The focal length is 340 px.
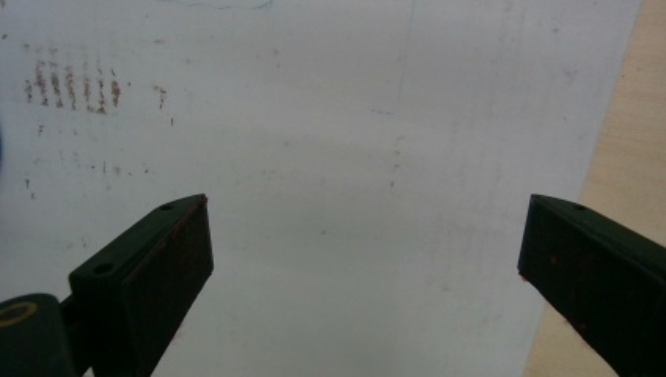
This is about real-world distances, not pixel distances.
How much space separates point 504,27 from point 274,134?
0.512 feet

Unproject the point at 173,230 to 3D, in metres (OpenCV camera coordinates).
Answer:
(-0.034, 0.009, 0.072)

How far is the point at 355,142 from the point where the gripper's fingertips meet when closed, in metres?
0.119

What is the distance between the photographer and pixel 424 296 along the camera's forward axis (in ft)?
0.792

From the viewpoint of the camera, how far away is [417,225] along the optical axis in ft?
0.759

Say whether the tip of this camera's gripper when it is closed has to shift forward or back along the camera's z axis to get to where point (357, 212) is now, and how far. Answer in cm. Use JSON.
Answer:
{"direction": "forward", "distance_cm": 12.2}

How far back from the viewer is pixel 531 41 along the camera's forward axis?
0.200m

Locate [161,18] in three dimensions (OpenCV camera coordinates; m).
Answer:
(-0.113, -0.113, 0.224)

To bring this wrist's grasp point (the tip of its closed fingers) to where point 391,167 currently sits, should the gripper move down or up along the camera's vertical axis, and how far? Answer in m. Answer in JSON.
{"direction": "up", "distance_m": 0.021}

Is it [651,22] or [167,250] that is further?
[651,22]

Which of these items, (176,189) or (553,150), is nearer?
(553,150)

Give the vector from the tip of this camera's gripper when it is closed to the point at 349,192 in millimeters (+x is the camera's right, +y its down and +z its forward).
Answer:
(3, -4, 120)

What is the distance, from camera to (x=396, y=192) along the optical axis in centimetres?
22.9

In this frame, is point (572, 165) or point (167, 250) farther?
point (572, 165)

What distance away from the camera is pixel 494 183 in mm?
220

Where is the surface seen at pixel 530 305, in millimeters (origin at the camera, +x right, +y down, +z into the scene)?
(136, 81, 234)

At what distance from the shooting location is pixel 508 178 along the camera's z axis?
21.8 centimetres

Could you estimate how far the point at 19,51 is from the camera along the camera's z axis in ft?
0.787

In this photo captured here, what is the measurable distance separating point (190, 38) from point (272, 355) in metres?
0.239

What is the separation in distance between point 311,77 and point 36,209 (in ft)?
0.787

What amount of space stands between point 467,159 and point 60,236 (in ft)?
1.021

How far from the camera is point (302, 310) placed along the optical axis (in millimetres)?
256

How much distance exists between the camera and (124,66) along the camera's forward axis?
0.233 meters

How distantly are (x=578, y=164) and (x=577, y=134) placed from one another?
0.061ft

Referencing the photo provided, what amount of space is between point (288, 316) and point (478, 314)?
5.42 inches
